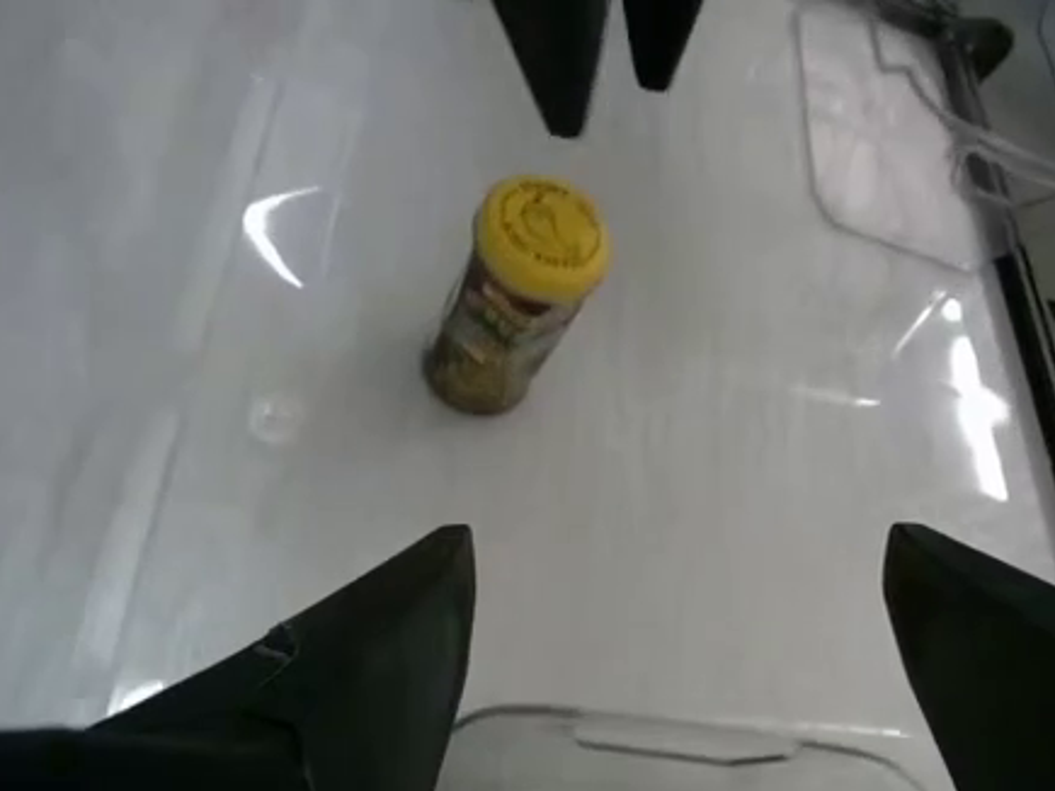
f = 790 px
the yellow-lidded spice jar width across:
41 mm
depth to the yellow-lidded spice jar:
267 mm
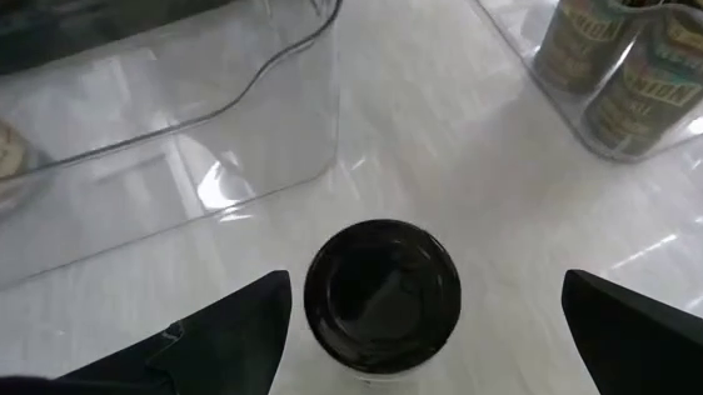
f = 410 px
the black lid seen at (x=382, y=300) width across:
44 mm
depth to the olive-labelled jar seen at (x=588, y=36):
228 mm
